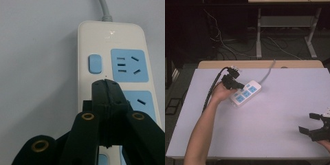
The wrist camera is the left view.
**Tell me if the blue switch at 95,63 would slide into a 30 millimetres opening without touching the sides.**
yes

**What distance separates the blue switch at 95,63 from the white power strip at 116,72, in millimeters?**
21 millimetres

